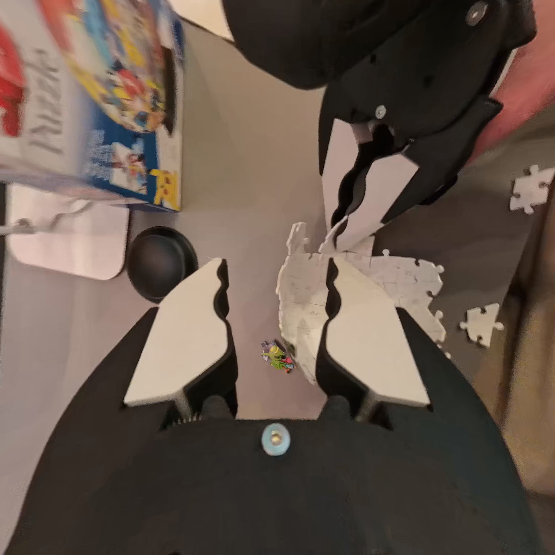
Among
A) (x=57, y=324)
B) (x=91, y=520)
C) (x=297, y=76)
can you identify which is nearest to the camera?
(x=91, y=520)

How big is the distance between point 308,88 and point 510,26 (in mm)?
81

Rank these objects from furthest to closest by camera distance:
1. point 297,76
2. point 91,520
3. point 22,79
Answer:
point 22,79 → point 297,76 → point 91,520

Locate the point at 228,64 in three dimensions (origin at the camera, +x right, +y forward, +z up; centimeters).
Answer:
(-5.0, 23.9, 21.9)

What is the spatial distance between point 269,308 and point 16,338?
0.360 metres

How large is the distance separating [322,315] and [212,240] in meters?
0.145

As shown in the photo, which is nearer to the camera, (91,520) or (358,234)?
(91,520)

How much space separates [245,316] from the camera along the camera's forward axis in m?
0.264

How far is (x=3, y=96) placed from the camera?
11.2 cm

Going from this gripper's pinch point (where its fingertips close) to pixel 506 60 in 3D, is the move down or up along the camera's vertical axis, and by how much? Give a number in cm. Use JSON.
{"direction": "up", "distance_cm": 7.4}

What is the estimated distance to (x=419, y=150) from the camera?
0.119 meters

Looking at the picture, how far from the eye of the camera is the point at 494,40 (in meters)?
0.082

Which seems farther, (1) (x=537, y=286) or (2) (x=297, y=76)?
(1) (x=537, y=286)

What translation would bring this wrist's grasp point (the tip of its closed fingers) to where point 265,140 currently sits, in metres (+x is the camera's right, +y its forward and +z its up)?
(-0.013, 0.098, 0.131)

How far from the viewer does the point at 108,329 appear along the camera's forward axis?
29.5cm

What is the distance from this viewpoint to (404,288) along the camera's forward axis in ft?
0.678

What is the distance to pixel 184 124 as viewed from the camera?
0.253 metres

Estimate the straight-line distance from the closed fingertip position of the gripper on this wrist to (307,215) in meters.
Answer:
0.116

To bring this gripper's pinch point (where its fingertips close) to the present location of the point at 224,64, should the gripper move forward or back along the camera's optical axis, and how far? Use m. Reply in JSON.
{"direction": "forward", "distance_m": 0.097}

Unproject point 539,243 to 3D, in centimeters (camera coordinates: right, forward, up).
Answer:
(26.5, 23.6, 3.5)

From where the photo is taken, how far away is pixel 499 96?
0.109m

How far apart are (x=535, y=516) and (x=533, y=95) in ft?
2.415

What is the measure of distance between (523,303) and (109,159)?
0.411 meters

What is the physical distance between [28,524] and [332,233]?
7.45 inches

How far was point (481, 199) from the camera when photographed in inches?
8.40

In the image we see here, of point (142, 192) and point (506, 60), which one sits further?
point (142, 192)

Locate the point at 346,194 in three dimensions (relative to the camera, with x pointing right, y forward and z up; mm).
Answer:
(52, 177, 63)
